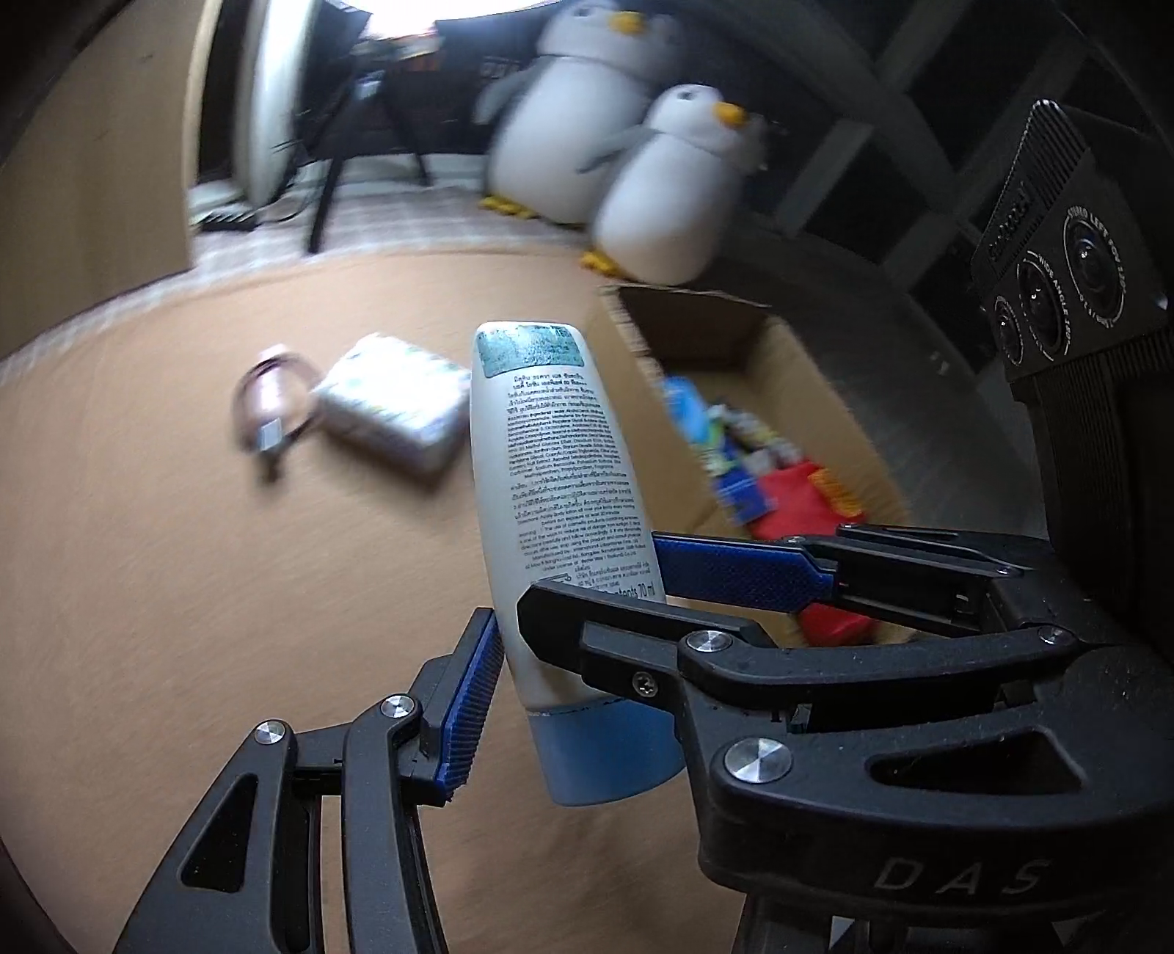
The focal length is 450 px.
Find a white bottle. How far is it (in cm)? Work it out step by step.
Pixel: (560, 511)
Opposite edges: (489, 574), (651, 540)
Apparent span = sqrt((651 - 489)^2 + (574 - 540)^2) = 166 px
True span ≈ 4.1 cm
Distance from the camera = focal length * true span / apparent span = 450 * 4.1 / 166 = 11.1 cm
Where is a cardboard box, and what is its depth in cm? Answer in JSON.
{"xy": [739, 356], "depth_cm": 35.9}
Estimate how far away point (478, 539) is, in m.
0.214
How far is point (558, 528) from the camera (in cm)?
10.4
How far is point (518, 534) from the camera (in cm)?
10.5
